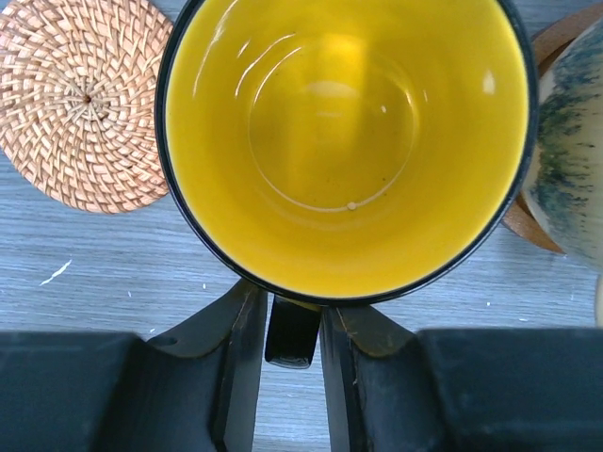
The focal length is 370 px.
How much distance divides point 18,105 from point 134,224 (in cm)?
7.6

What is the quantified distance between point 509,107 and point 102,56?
168mm

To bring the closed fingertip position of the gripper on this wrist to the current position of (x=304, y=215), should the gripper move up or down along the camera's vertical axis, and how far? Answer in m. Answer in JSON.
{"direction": "up", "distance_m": 0.023}

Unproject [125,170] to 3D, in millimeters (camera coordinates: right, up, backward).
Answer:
(-83, 29, -180)

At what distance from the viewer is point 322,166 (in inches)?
5.14

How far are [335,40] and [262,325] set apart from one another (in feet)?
0.324

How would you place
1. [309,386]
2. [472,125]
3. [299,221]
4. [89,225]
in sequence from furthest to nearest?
1. [309,386]
2. [89,225]
3. [299,221]
4. [472,125]

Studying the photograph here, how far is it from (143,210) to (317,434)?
6.56 inches

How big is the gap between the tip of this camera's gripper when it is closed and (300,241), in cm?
4.3

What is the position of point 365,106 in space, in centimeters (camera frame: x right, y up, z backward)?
(2.4, 4.3, -12.8)

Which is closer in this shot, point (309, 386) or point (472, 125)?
point (472, 125)

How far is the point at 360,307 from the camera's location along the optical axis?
97mm

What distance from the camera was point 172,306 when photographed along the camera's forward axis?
205mm

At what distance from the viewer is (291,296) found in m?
0.094

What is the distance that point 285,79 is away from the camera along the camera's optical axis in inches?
5.02

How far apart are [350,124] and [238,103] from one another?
39mm

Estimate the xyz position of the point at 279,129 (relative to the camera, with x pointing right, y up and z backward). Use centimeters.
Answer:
(-0.6, 3.6, -13.1)

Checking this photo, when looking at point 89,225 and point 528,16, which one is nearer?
point 528,16

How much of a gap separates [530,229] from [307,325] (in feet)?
0.422

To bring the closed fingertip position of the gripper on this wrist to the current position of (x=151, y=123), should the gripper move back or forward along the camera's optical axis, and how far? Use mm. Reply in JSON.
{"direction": "forward", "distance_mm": 24}

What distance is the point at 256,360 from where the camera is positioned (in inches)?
4.50

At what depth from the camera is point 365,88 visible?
0.414 feet

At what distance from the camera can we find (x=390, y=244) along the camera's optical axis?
100 mm

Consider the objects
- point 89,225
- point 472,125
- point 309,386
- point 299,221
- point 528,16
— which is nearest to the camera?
point 472,125

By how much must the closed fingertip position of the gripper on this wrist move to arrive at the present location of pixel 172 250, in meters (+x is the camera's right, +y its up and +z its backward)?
(-0.063, 0.007, -0.047)

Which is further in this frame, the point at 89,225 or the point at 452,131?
the point at 89,225

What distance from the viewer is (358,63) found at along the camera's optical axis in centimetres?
12.4
